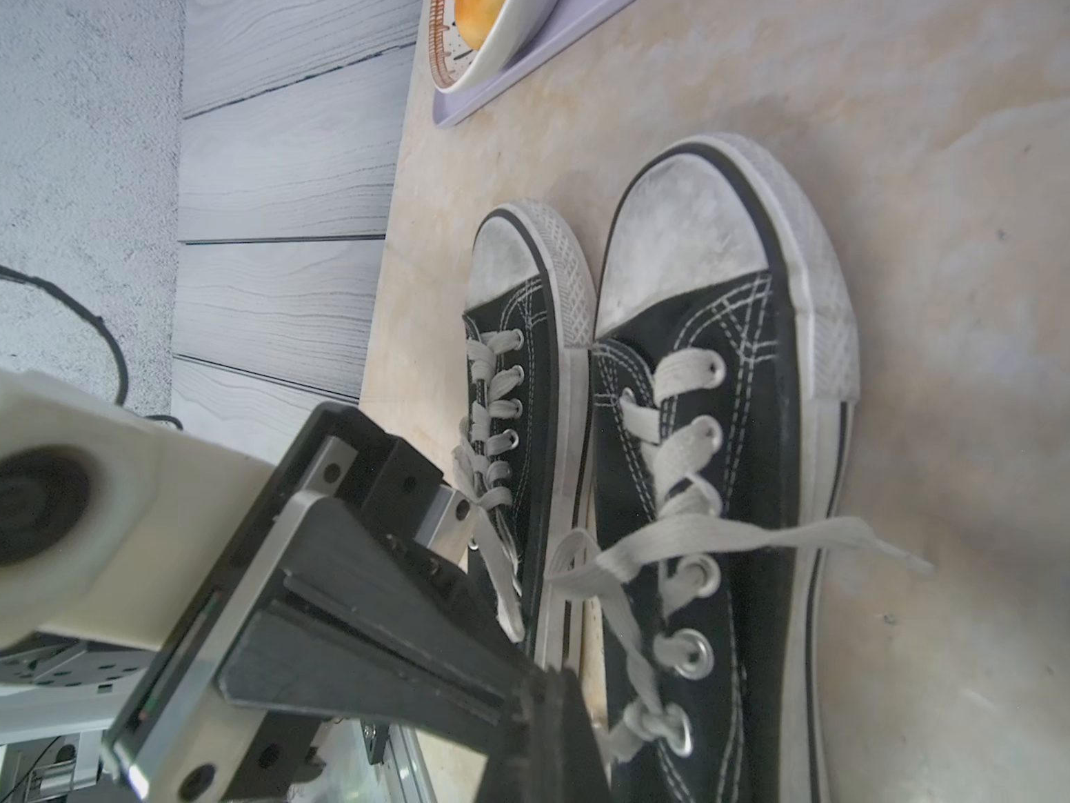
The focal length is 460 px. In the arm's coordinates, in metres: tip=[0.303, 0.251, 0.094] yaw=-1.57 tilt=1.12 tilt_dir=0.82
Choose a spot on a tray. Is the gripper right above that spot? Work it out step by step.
Tray: at (591, 7)
Going straight down, the gripper lands at: (648, 650)
Error right in the picture ~ -0.062 m
Error up in the picture ~ 0.261 m
Picture right, in the arm's axes = (cos(yaw), sin(yaw)) = (cos(-1.57), sin(-1.57)) = (0.001, -1.000)
Picture up, in the arm's axes = (-sin(yaw), cos(yaw)) = (1.000, 0.001)
Move = error right * picture right + error up * picture up = -0.062 * (0.001, -1.000) + 0.261 * (1.000, 0.001) = (0.261, 0.062) m
New position = tip + move = (0.303, 0.251) + (0.261, 0.062) = (0.564, 0.313) m
Length of the move = sqrt(0.261**2 + 0.062**2) = 0.268 m
Lined up (within 0.02 m)? 0.268 >= 0.02, so no
